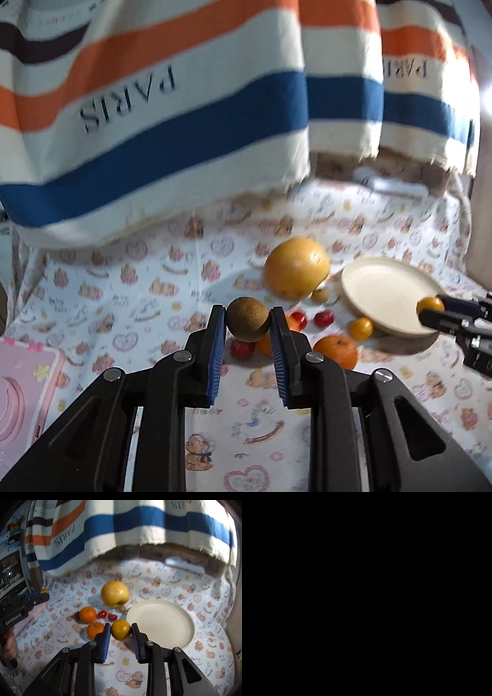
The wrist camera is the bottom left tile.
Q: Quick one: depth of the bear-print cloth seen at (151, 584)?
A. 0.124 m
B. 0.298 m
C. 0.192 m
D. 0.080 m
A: B. 0.298 m
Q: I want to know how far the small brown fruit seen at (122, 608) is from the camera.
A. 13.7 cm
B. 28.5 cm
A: B. 28.5 cm
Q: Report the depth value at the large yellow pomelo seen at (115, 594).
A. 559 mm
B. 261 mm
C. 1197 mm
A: B. 261 mm
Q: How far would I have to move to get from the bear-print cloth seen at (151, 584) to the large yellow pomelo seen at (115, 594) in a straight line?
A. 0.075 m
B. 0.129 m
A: B. 0.129 m
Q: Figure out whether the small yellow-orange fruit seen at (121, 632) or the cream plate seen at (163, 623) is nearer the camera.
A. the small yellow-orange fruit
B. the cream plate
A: A. the small yellow-orange fruit
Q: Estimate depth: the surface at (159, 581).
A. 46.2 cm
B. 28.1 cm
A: B. 28.1 cm
